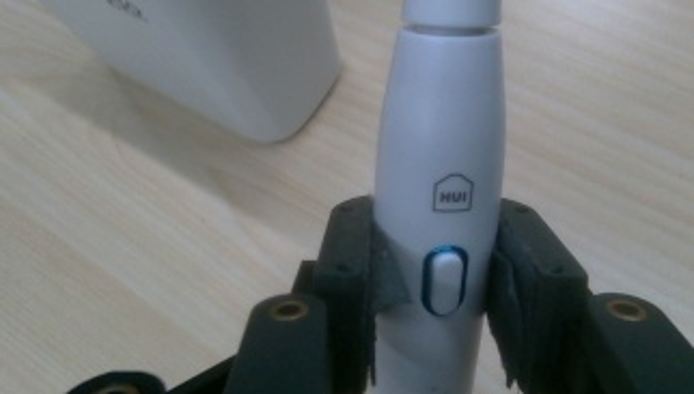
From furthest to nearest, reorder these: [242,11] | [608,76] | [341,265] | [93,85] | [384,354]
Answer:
[93,85] > [608,76] > [242,11] > [384,354] > [341,265]

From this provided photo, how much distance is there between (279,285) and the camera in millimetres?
223

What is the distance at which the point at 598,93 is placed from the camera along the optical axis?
23.0 centimetres

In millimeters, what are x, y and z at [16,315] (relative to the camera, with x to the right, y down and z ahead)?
(-161, 58, 241)

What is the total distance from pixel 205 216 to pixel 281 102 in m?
0.071

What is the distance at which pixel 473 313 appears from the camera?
0.091 m

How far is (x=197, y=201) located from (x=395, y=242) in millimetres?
180

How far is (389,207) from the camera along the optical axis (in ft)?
0.289

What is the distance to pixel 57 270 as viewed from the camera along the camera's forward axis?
0.808ft

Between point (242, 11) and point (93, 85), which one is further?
point (93, 85)

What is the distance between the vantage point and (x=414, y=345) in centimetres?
9.2

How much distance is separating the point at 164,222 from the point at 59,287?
0.195 ft

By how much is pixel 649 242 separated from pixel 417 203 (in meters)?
0.171

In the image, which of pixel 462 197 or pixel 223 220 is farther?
pixel 223 220

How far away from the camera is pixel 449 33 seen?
0.247ft

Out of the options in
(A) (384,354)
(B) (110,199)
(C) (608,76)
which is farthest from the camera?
(B) (110,199)

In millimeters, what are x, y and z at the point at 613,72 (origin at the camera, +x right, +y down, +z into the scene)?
(138, -65, 233)

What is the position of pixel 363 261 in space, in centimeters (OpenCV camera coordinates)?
(0.3, 1.1, 7.6)

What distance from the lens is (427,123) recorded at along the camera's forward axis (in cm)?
7.8

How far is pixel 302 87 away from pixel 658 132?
0.174 meters

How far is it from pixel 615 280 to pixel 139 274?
8.80 inches

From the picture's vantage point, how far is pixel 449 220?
8.3cm

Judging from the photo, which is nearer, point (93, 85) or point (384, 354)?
point (384, 354)
